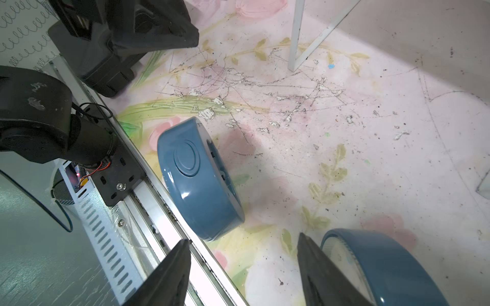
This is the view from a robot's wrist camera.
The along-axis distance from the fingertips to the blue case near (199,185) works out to 5cm.
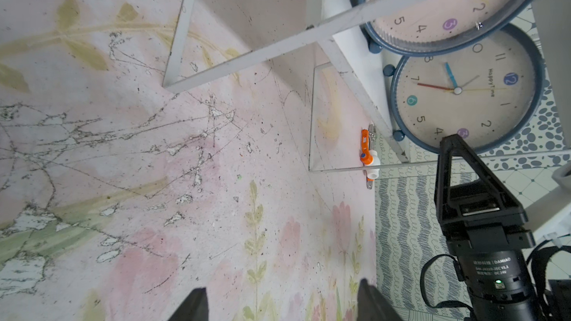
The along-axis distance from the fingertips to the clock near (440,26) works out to 18cm.
